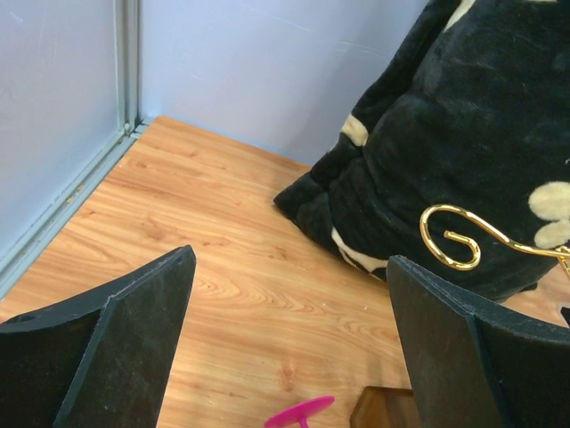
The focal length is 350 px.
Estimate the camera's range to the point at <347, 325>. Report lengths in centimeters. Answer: Roughly 47.5 centimeters from the viewpoint.
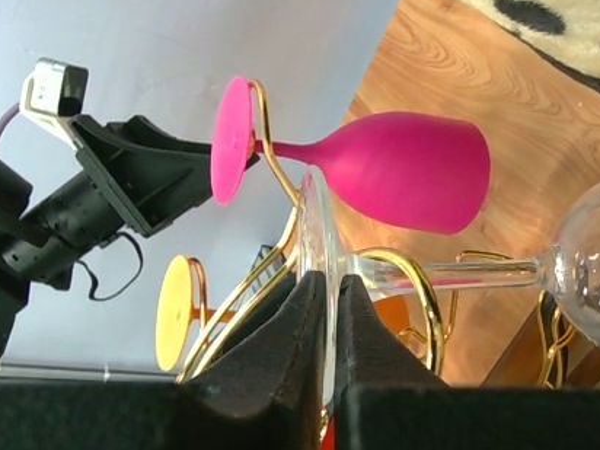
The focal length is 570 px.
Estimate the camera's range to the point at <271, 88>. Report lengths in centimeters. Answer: Roughly 80.9 centimeters from the viewpoint.
